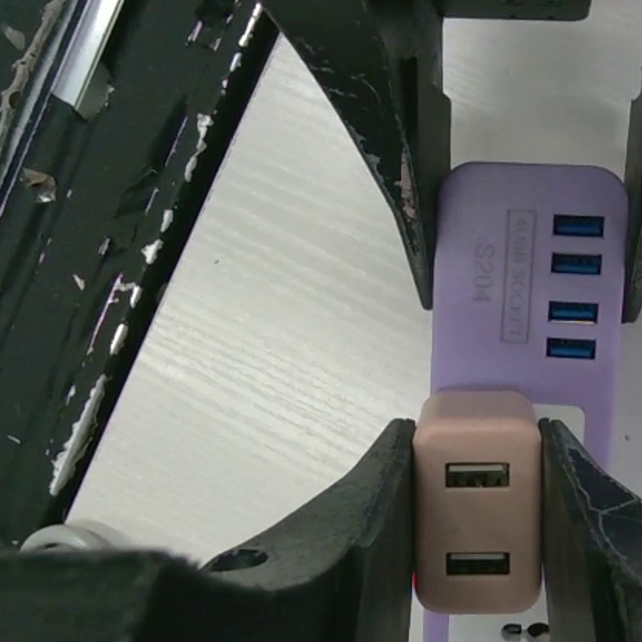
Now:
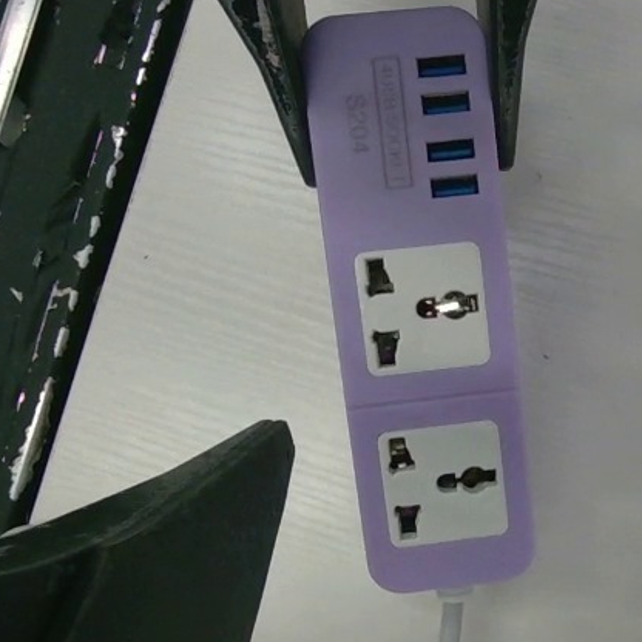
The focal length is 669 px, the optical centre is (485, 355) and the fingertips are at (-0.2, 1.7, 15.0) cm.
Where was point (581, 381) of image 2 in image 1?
out of view
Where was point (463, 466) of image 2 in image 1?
[530, 621]
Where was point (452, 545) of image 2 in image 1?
out of view
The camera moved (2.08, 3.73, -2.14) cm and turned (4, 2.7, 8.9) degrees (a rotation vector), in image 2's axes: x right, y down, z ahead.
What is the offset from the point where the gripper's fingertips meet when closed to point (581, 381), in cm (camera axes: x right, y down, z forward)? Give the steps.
In image 1: out of view, so can't triangulate
Estimated depth ≈ 25.5 cm
Right of the camera = (x - centre x) * depth / focal length = (581 - 485) * 25.5 / 669 = 3.7 cm
Down from the camera = (y - centre y) * depth / focal length = (381 - 355) * 25.5 / 669 = 1.0 cm
From the fingertips = (right, down, depth) - fingertips = (3.7, 1.0, 25.5) - (-0.2, 1.7, 15.0) = (3.9, -0.7, 10.5) cm
Between the fingers? no
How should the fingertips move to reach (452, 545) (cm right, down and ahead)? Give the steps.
In image 1: out of view, so can't triangulate
Estimated depth ≈ 18.8 cm
Right of the camera = (x - centre x) * depth / focal length = (452 - 485) * 18.8 / 669 = -0.9 cm
Down from the camera = (y - centre y) * depth / focal length = (545 - 355) * 18.8 / 669 = 5.3 cm
From the fingertips = (right, down, depth) - fingertips = (-0.9, 5.3, 18.8) - (-0.2, 1.7, 15.0) = (-0.7, 3.6, 3.8) cm
Between the fingers? no
